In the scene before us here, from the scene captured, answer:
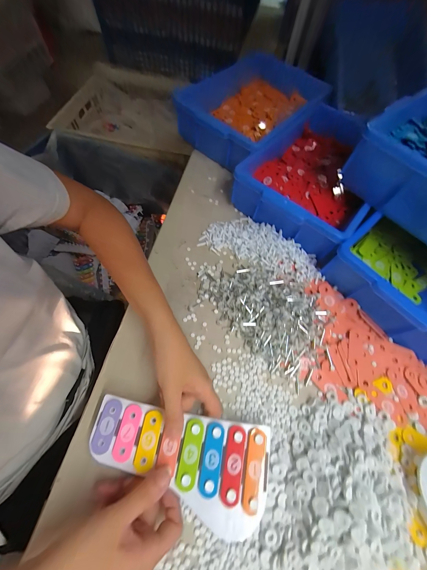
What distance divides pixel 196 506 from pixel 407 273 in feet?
1.761

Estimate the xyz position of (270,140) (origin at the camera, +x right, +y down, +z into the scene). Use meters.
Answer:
(0.121, -0.304, 0.461)

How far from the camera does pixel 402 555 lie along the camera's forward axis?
0.260 metres

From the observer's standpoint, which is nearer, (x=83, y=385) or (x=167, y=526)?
(x=167, y=526)

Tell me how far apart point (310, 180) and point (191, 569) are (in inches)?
25.53

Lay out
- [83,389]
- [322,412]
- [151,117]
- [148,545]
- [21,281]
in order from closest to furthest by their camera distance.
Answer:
[148,545] < [21,281] < [322,412] < [83,389] < [151,117]

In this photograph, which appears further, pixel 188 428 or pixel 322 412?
pixel 322 412

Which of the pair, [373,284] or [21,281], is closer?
[21,281]

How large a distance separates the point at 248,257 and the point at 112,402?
13.00 inches

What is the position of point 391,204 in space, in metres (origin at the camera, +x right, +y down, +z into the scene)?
(0.306, -0.138, 0.376)

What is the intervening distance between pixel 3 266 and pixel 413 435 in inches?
23.73

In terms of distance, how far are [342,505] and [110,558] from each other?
0.251 metres

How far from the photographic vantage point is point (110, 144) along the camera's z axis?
93.8 centimetres

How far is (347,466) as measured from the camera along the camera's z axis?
27.5 centimetres

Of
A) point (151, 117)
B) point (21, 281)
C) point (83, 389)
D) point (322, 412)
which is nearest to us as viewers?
point (21, 281)

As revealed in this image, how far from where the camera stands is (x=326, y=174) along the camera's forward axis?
49.2 centimetres

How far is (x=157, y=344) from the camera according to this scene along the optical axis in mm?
280

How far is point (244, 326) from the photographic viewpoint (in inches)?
14.45

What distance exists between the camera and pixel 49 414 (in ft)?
0.977

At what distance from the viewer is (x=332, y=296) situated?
1.327 ft

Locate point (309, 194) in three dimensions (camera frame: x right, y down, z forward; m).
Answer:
(0.202, -0.190, 0.457)

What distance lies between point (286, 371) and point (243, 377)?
0.232ft

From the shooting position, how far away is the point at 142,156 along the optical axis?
0.933 meters
